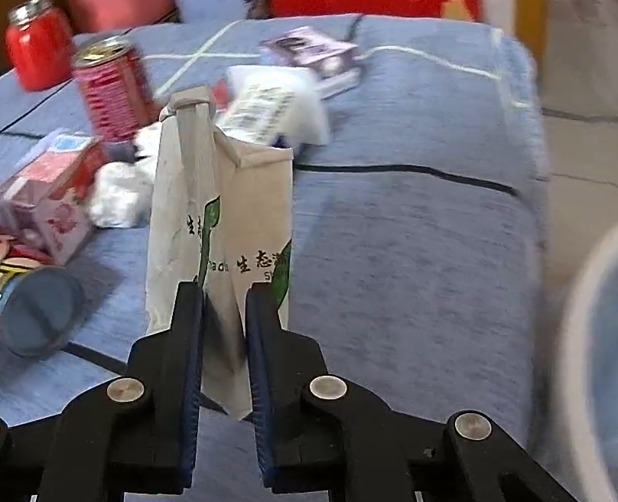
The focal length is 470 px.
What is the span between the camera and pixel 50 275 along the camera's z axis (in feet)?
0.63

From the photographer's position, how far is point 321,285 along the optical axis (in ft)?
0.74

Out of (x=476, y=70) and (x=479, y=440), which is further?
(x=476, y=70)

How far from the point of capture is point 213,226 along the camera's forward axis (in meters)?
0.13

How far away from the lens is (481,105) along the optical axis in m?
0.33

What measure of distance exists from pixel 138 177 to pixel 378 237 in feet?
0.49

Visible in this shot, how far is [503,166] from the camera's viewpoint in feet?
0.91

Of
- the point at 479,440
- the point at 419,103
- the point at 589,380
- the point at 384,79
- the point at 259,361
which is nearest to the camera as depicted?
the point at 479,440

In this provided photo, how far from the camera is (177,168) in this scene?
0.13 m

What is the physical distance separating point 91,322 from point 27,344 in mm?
37

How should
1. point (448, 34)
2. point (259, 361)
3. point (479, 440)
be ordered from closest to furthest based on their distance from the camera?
1. point (479, 440)
2. point (259, 361)
3. point (448, 34)

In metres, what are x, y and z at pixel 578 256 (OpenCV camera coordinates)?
(0.577, 0.033, 0.886)

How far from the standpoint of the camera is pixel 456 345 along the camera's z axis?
195mm

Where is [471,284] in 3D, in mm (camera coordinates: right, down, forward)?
(78, 18, 217)

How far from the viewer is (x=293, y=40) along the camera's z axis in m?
0.36

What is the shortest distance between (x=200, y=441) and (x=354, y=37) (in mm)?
396

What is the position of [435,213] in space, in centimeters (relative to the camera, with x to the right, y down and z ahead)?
(6.9, -1.9, 25.0)

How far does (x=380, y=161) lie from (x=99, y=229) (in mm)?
180

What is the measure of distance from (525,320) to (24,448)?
8.08 inches

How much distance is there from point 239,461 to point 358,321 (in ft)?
0.26

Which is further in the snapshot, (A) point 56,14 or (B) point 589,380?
(A) point 56,14

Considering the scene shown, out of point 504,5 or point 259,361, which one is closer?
point 259,361

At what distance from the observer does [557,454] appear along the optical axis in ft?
0.53
